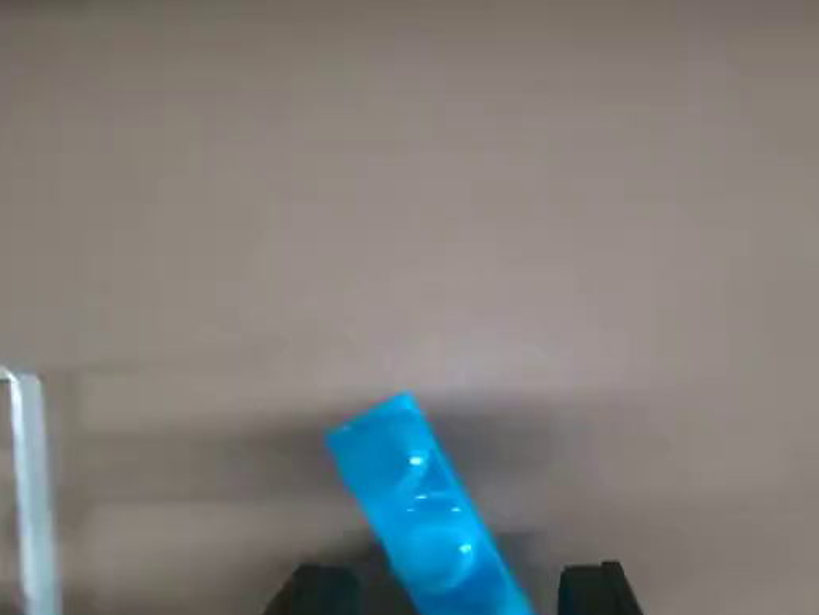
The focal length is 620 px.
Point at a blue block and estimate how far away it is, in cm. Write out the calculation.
Pixel: (433, 539)
Opposite edges: (392, 568), (482, 518)
Apparent size = sqrt((482 - 392)^2 + (568 - 518)^2) = 103 px
Actual size: about 3.2 cm
Distance from the camera = focal length * actual size / apparent size = 620 * 3.2 / 103 = 19.3 cm
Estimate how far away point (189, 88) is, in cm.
23.9
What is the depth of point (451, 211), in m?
0.25
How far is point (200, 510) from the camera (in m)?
0.23
